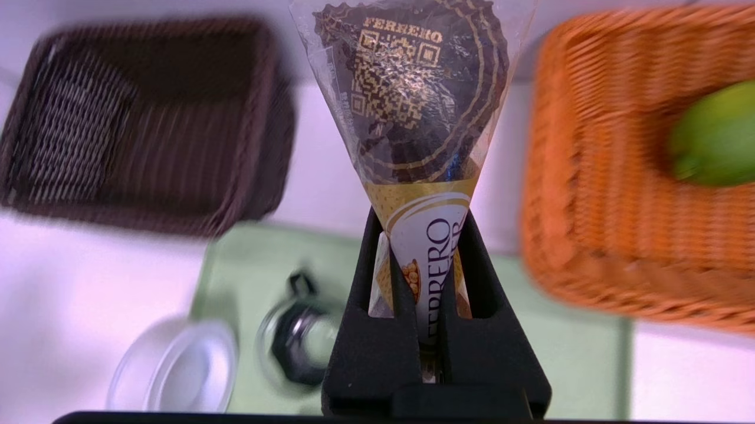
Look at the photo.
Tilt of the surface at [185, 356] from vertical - 5°
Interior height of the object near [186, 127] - 99 millimetres
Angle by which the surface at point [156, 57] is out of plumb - 8°
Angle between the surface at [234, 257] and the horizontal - 3°
